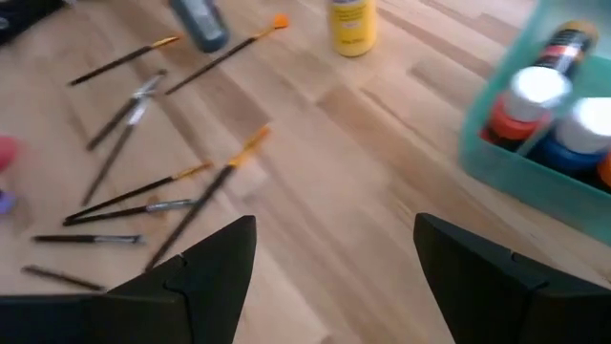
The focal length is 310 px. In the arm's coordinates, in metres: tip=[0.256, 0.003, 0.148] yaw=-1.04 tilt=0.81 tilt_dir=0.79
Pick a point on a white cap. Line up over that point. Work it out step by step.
White cap: at (539, 86)
Where the gripper would land: (375, 273)
Error right in the picture ≈ 0.110 m
Error up in the picture ≈ 0.092 m
Picture right, in the arm's axes = (cos(yaw), sin(yaw)) = (cos(-1.04), sin(-1.04)) = (0.506, -0.862)
Picture up, in the arm's axes = (-sin(yaw), cos(yaw)) = (0.862, 0.506)
Move = error right × picture right + error up × picture up = 0.110 × (0.506, -0.862) + 0.092 × (0.862, 0.506) = (0.135, -0.048) m
Target = tip + move = (0.256, 0.003) + (0.135, -0.048) = (0.391, -0.045) m
Distance to move = √(0.135² + (-0.048)²) = 0.143 m
Lined up before the move (within 0.02 m)? 0.143 ≥ 0.02, so no
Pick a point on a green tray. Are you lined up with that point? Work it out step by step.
Green tray: at (558, 195)
Where the gripper would land: (375, 273)
Error right in the picture ≈ 0.130 m
Error up in the picture ≈ 0.044 m
Picture right, in the arm's axes = (cos(yaw), sin(yaw)) = (cos(-1.04), sin(-1.04)) = (0.506, -0.862)
Picture up, in the arm's axes = (-sin(yaw), cos(yaw)) = (0.862, 0.506)
Move = error right × picture right + error up × picture up = 0.130 × (0.506, -0.862) + 0.044 × (0.862, 0.506) = (0.104, -0.090) m
Target = tip + move = (0.256, 0.003) + (0.104, -0.090) = (0.360, -0.087) m
Distance to move = √(0.104² + (-0.090)²) = 0.138 m
Lined up (within 0.02 m)? 0.138 ≥ 0.02, so no
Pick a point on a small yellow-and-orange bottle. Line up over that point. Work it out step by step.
Small yellow-and-orange bottle: at (345, 22)
Where the gripper would land: (375, 273)
Error right in the picture ≈ -0.007 m
Error up in the picture ≈ 0.230 m
Picture right, in the arm's axes = (cos(yaw), sin(yaw)) = (cos(-1.04), sin(-1.04)) = (0.506, -0.862)
Picture up, in the arm's axes = (-sin(yaw), cos(yaw)) = (0.862, 0.506)
Move = error right × picture right + error up × picture up = -0.007 × (0.506, -0.862) + 0.230 × (0.862, 0.506) = (0.195, 0.122) m
Target = tip + move = (0.256, 0.003) + (0.195, 0.122) = (0.451, 0.125) m
Distance to move = √(0.195² + 0.122²) = 0.230 m
Lined up before the move (within 0.02 m)? 0.230 ≥ 0.02, so no
